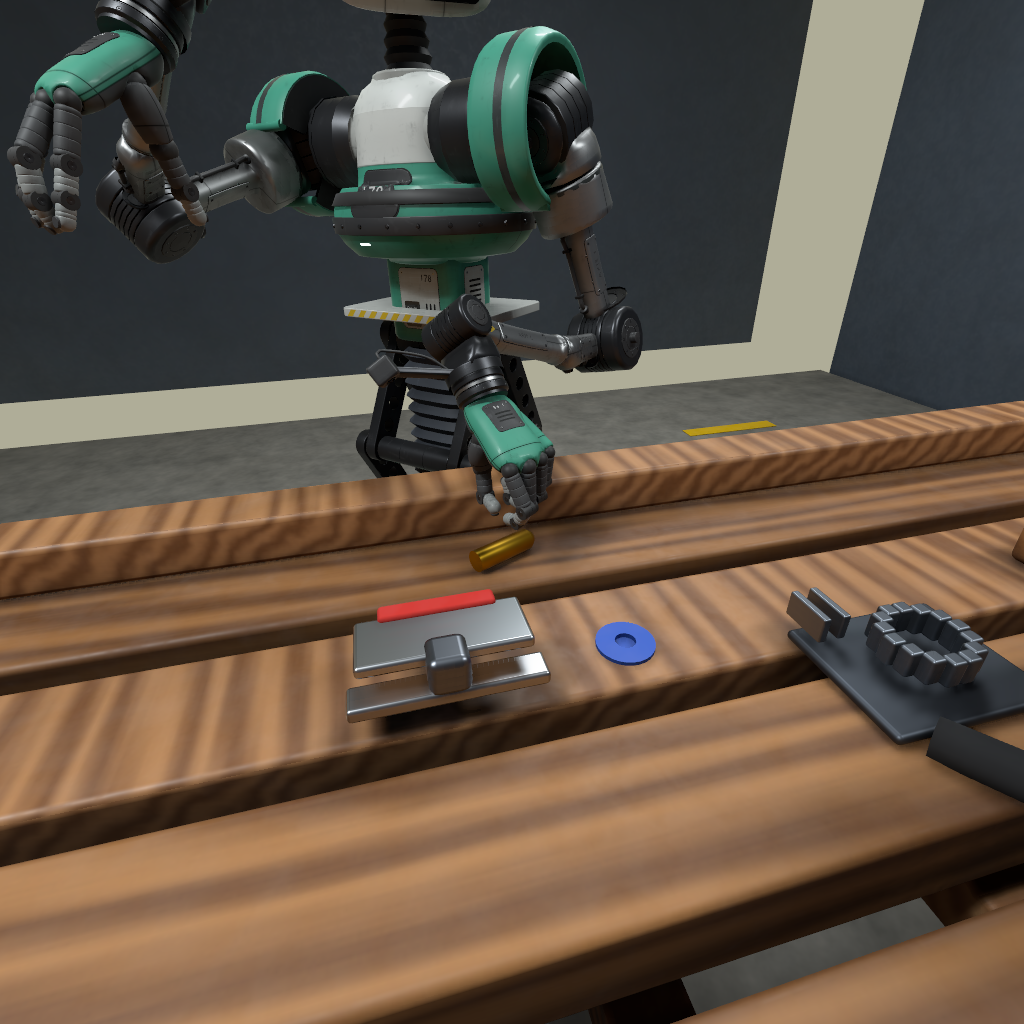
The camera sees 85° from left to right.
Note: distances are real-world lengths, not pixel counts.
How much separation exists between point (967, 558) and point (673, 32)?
17.021 ft

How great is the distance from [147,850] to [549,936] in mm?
266

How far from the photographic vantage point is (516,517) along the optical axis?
0.59 metres

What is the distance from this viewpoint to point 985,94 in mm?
3188

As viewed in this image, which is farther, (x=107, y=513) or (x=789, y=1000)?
(x=107, y=513)

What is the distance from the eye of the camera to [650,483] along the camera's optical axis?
73.9 cm

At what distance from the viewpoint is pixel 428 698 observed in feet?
1.39

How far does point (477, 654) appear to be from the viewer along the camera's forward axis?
0.43 meters

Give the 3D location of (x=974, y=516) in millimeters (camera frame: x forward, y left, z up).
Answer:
(747, -622, -6)

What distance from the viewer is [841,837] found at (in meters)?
0.36

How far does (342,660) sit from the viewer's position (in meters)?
0.52

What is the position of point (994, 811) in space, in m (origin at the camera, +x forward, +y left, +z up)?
(0.377, -0.327, -0.203)

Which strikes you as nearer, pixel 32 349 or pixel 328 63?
pixel 328 63

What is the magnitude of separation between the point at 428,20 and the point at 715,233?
2819 mm

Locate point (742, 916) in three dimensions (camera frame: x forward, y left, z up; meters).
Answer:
(0.345, -0.143, -0.251)

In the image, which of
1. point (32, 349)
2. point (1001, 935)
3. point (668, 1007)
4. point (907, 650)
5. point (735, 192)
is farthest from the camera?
point (735, 192)

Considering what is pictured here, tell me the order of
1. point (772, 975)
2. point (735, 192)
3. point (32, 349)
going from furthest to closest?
1. point (735, 192)
2. point (32, 349)
3. point (772, 975)

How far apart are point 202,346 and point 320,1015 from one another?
16.478 ft

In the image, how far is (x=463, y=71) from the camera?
13.175ft

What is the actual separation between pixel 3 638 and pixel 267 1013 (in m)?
0.48

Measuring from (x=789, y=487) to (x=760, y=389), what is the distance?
380.5 centimetres

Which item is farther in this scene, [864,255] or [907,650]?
[864,255]

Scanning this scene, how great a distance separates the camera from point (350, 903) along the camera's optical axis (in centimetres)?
33.5
